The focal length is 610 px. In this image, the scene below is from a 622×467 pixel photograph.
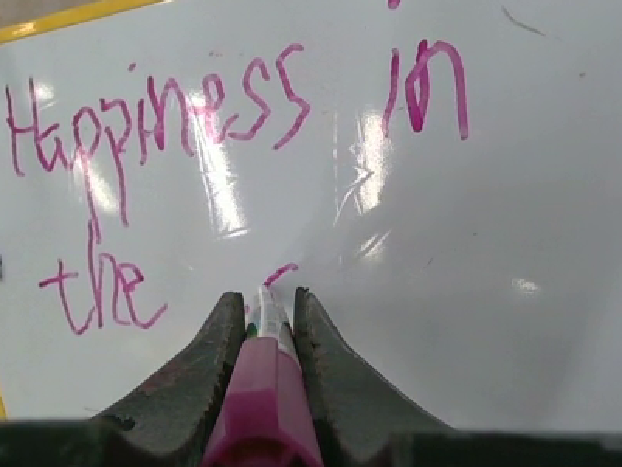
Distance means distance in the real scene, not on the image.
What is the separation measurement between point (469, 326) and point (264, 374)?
11.6cm

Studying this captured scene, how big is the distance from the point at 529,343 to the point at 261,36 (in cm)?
12.7

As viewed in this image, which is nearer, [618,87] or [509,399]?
[618,87]

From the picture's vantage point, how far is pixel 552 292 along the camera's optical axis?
17.9 cm

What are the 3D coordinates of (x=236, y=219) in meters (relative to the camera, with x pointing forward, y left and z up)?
(0.219, 0.027, 0.005)

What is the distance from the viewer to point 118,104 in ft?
0.743

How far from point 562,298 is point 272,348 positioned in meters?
0.107

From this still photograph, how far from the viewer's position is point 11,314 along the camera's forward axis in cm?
28.8

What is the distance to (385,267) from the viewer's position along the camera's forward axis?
0.200 m

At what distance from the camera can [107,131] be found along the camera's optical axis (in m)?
0.232

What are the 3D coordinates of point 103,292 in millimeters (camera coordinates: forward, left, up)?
(259, 90, -25)

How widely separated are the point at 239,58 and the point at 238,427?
5.98 inches

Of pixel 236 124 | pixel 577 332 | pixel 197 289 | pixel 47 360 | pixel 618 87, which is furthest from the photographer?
pixel 47 360

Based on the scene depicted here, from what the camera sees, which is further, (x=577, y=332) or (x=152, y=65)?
(x=152, y=65)

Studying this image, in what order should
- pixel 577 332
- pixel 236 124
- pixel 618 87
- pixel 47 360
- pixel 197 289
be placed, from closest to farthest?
pixel 618 87 < pixel 577 332 < pixel 236 124 < pixel 197 289 < pixel 47 360

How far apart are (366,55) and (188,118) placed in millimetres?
70

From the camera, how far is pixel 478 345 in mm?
193

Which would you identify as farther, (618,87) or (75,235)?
(75,235)

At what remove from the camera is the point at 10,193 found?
0.869 feet

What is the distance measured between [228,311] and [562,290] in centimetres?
10.1

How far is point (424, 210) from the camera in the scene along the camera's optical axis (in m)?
0.189

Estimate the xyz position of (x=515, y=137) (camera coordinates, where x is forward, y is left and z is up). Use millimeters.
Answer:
(172, -57, 27)

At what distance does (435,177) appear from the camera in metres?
0.185
